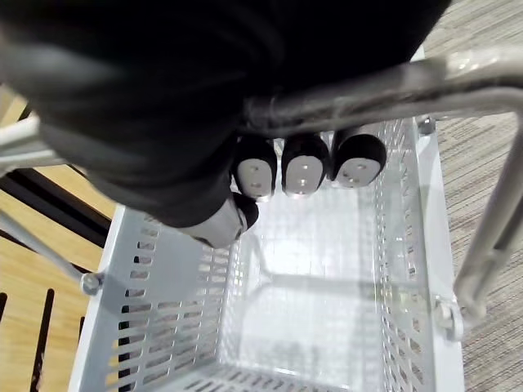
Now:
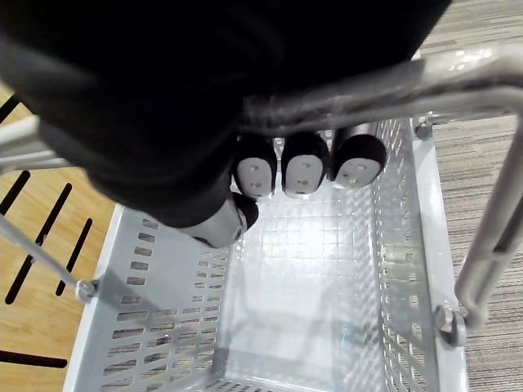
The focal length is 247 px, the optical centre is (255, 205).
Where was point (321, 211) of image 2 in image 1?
[335, 214]
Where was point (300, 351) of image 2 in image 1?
[373, 365]
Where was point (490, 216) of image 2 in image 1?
on the gripper
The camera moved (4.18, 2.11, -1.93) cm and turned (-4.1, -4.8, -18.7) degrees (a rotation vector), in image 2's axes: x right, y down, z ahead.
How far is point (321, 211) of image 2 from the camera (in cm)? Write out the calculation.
Match in image 1: (335, 214)
Lens distortion: small
Without the rotation = (335, 214) rotated by (4.1, 4.8, 18.7) degrees = (353, 226)
Parallax in x = 353 - 321 = 32 px
Pixels from centre = 353 - 255 = 98 px
Depth = (focal length · move right - pixels from centre · move ahead) / parallax = (247 · 4.18 - 98 · (-1.93)) / 32 = (1032.46 - (-189.14)) / 32 = 1221.6 / 32 = 38.2 cm
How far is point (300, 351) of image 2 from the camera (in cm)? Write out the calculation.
Match in image 1: (373, 365)
Lens distortion: small
Without the rotation = (373, 365) rotated by (4.1, 4.8, 18.7) degrees = (338, 378)
Parallax in x = 338 - 300 = 38 px
Pixels from centre = 338 - 255 = 83 px
Depth = (focal length · move right - pixels from centre · move ahead) / parallax = (247 · 4.18 - 83 · (-1.93)) / 38 = (1032.46 - (-160.19)) / 38 = 1192.65 / 38 = 31.4 cm
